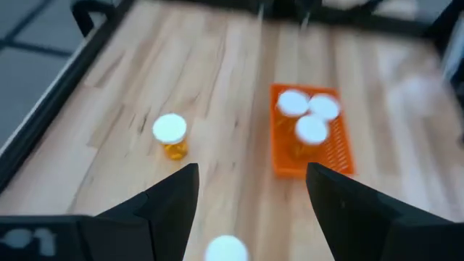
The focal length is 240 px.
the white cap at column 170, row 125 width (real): 46 mm
